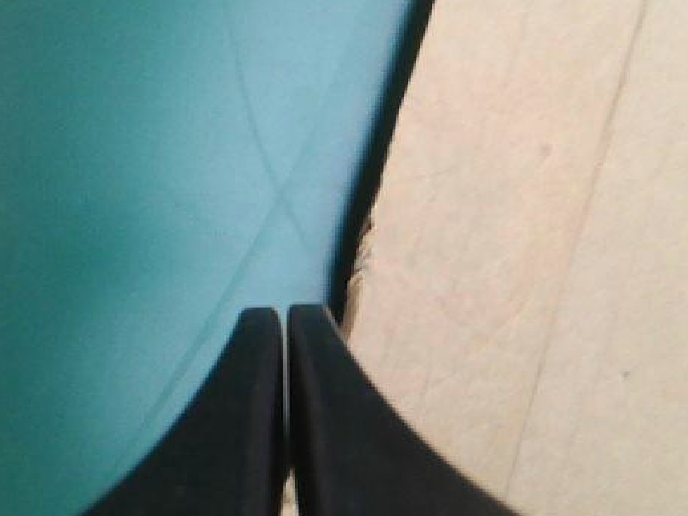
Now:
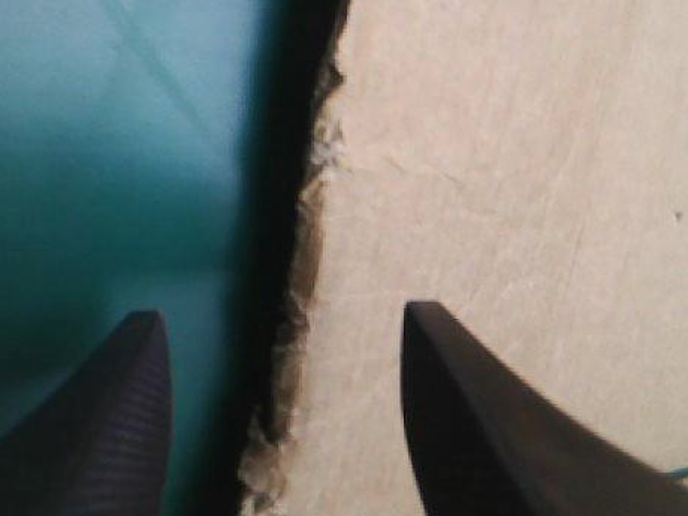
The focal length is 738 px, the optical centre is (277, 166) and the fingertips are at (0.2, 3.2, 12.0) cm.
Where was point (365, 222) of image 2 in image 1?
[381, 306]
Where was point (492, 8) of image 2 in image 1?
[463, 206]
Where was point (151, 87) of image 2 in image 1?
[284, 220]
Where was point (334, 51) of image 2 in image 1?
[366, 211]
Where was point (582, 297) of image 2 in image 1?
[542, 412]
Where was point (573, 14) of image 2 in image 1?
[521, 218]
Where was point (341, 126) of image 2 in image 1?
[372, 250]
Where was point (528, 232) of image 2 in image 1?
[494, 348]
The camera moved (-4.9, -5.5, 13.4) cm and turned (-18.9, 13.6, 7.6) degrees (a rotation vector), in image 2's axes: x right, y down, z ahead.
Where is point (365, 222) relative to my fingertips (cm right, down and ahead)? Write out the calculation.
Match in image 1: (381, 306)
Lens distortion: small
With the camera's turn undone = (381, 306) rotated by (18.9, -13.6, -7.6) degrees = (205, 57)
Shift in y = 57 - 222 = -165 px
Pixels from centre = 57 - 166 = -109 px
Depth = (focal length · move down - pixels from centre · move ahead) / shift = (738 · (-5.5) - (-109) · 13.4) / (-165) = (-4059 - (-1460.6)) / (-165) = -2598.4 / (-165) = 15.7 cm
Right of the camera = (x - centre x) · depth / focal length = (365 - 277) · 15.7 / 738 = 1.9 cm
Down from the camera = (y - centre y) · depth / focal length = (222 - 166) · 15.7 / 738 = 1.2 cm
From the fingertips = (right, down, depth) - fingertips = (1.9, 1.2, 15.7) - (0.2, 3.2, 12.0) = (1.7, -2.0, 3.7) cm
Between the fingers? no
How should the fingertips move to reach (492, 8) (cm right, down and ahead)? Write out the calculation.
Match in image 1: (463, 206)
Lens distortion: small
With the camera's turn undone = (463, 206) rotated by (18.9, -13.6, -7.6) degrees = (274, -55)
Shift in x = 274 - 492 = -218 px
Pixels from centre = 274 - 277 = -3 px
Depth = (focal length · move right - pixels from centre · move ahead) / shift = (738 · (-4.9) - (-3) · 13.4) / (-218) = (-3616.2 - (-40.2)) / (-218) = -3576 / (-218) = 16.4 cm
Right of the camera = (x - centre x) · depth / focal length = (492 - 277) · 16.4 / 738 = 4.8 cm
Down from the camera = (y - centre y) · depth / focal length = (8 - 166) · 16.4 / 738 = -3.5 cm
From the fingertips = (right, down, depth) - fingertips = (4.8, -3.5, 16.4) - (0.2, 3.2, 12.0) = (4.6, -6.7, 4.4) cm
Between the fingers? no
